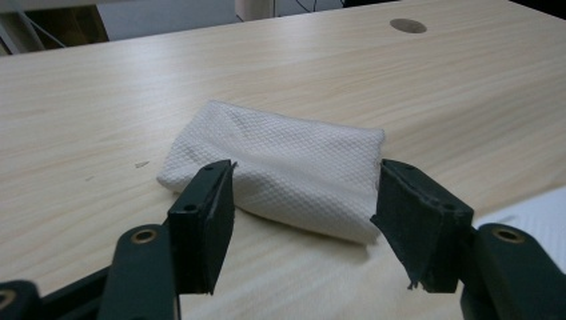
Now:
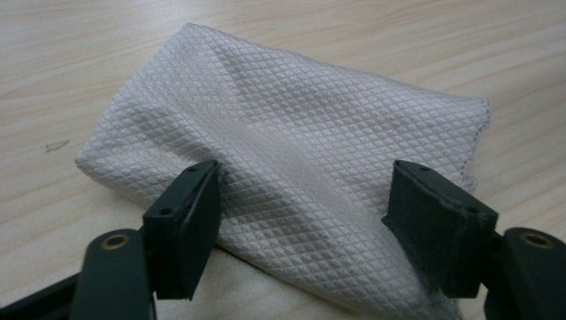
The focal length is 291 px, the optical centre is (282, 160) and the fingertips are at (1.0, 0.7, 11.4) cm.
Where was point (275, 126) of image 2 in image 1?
[267, 152]
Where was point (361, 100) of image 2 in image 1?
[315, 135]
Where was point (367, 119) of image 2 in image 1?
[320, 144]
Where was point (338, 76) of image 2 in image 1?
[300, 123]
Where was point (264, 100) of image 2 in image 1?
[259, 139]
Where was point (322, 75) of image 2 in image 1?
[291, 123]
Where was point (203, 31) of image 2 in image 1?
[219, 104]
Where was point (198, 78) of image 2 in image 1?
[219, 128]
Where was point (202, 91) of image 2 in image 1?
[222, 135]
